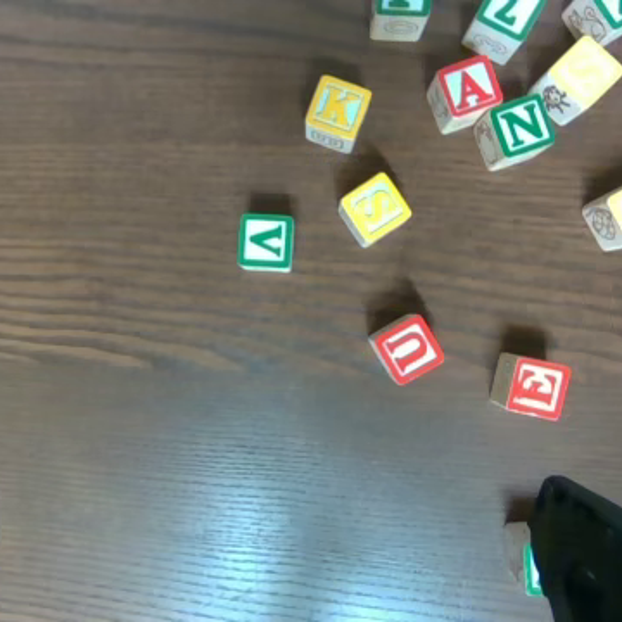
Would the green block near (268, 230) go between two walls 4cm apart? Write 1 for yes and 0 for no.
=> 1
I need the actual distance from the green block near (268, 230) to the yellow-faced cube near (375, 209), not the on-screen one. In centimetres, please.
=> About 6.1cm
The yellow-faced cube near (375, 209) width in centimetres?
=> About 3.4cm
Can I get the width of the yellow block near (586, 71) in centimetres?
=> About 2.9cm
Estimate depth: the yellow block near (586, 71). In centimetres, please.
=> About 30.4cm
